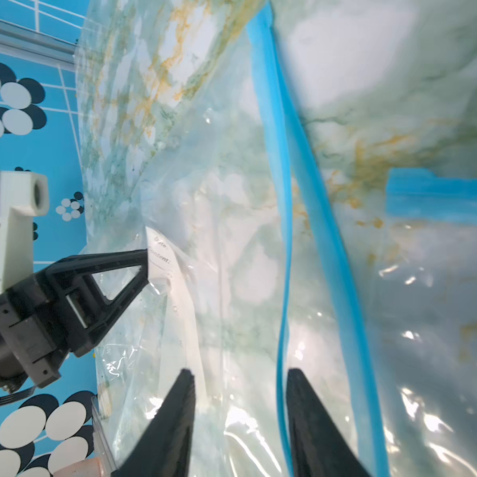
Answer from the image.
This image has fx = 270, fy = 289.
Query: Please check if the fingers are aligned to the blue zipper seen at 284,136 within 3cm.
A: Yes
B: No
Result: B
Query: If I'm looking through this camera, how far away is the blue zipper seen at 284,136?
A: 28.6cm
B: 12.6cm
C: 19.0cm
D: 8.4cm
Result: B
